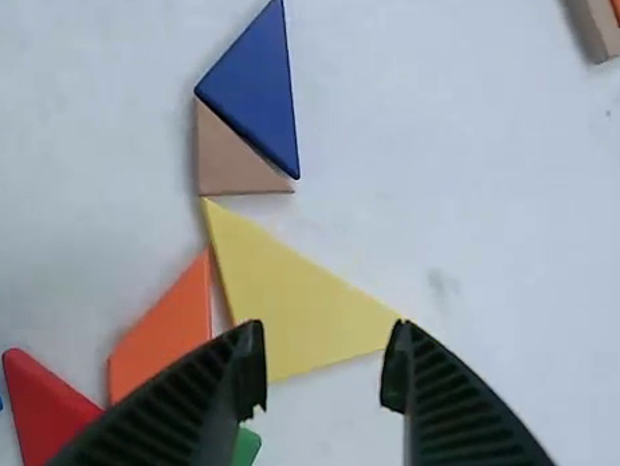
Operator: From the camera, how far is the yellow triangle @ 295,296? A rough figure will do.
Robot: 8 in
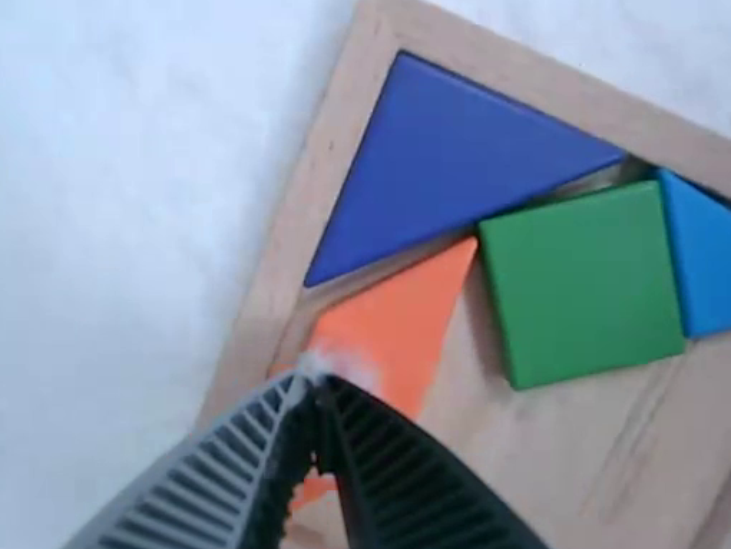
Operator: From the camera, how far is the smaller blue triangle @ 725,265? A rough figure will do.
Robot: 5 in
